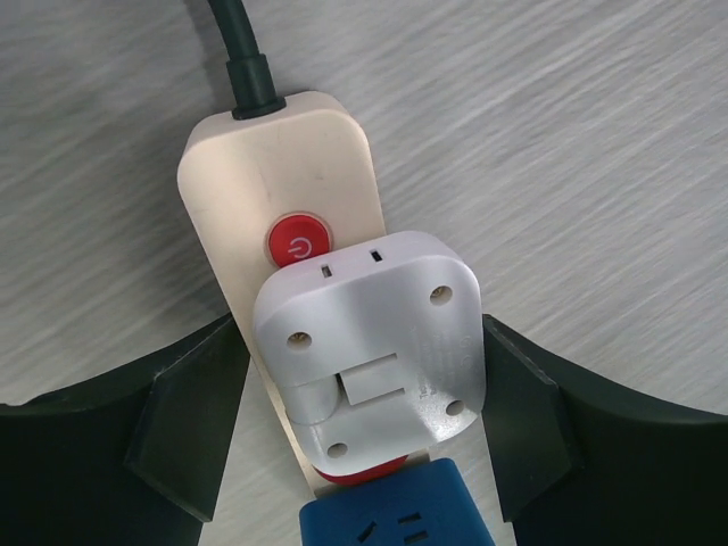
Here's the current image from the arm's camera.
If the blue plug at pixel (421, 505) were moved halfway toward the beige power strip at pixel (299, 159), would it then be left of the beige power strip at pixel (299, 159) in the camera's view?
Answer: no
Moving the center of a region of interest from the red button at pixel (299, 238) over to the blue plug at pixel (421, 505), is the horizontal move to the right or left?
Answer: right
If this image were a map with north pointing down, which of the blue plug at pixel (421, 505) or the beige power strip at pixel (299, 159) would lie further north?
Answer: the blue plug
